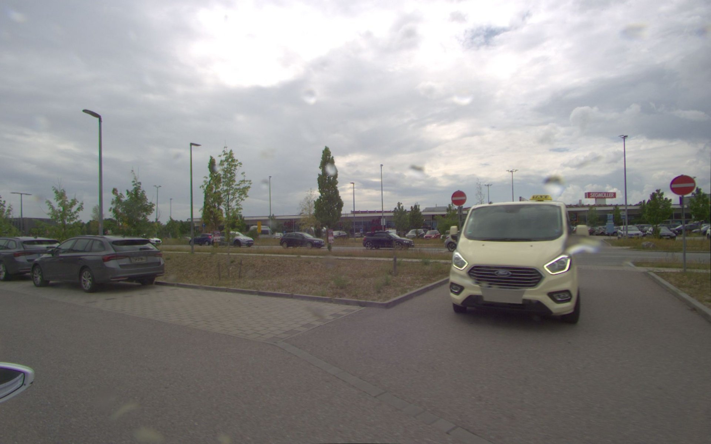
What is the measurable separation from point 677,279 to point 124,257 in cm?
1510

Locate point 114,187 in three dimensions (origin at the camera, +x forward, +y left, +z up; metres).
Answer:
(34.59, 23.00, 3.77)

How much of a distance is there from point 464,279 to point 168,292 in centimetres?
762

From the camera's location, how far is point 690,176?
10959mm

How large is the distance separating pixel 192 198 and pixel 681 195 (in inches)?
968

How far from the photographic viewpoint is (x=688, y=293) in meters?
7.70

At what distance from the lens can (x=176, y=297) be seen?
866cm

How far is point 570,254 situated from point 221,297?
7188 millimetres

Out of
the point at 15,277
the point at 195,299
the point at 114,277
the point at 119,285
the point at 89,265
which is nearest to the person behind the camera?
the point at 195,299

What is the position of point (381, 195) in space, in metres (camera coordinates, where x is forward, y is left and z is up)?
(51.55, -3.71, 4.47)

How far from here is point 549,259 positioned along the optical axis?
208 inches

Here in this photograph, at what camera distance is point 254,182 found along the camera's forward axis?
57.3ft

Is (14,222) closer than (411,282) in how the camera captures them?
No

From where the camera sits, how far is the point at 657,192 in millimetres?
35616

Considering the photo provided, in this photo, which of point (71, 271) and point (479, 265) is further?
point (71, 271)

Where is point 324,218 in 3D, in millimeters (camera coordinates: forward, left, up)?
(23310, 2009, 665)

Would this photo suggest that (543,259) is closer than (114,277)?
Yes

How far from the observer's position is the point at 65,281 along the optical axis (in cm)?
1177

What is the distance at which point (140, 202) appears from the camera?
1955 centimetres

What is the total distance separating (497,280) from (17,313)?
876cm

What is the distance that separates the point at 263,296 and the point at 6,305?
5.32 metres

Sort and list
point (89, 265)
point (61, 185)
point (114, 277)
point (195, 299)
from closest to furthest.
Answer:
point (195, 299)
point (114, 277)
point (89, 265)
point (61, 185)

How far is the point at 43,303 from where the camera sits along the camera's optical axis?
790 cm
